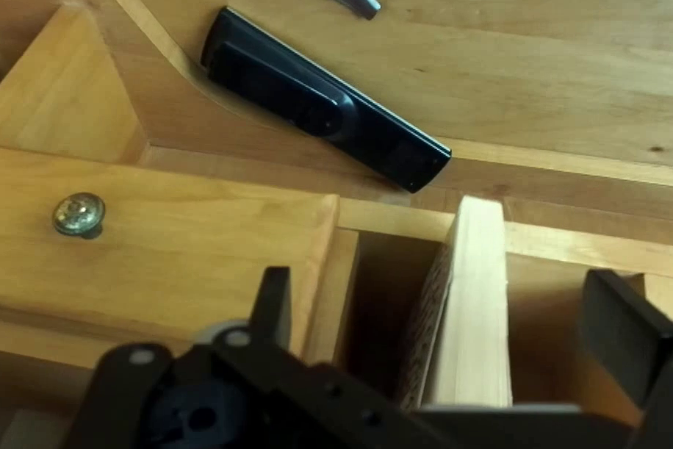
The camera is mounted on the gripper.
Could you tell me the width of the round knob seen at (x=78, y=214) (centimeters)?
It's about 2.0 cm across.
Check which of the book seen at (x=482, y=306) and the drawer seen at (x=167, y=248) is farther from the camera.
The drawer, by depth.
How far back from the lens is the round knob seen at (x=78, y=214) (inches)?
8.9 in.
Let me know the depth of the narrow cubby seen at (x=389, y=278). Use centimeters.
It's 29.0 cm away.
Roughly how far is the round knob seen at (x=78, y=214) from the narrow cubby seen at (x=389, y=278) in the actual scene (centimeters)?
Close to 15.5 cm.
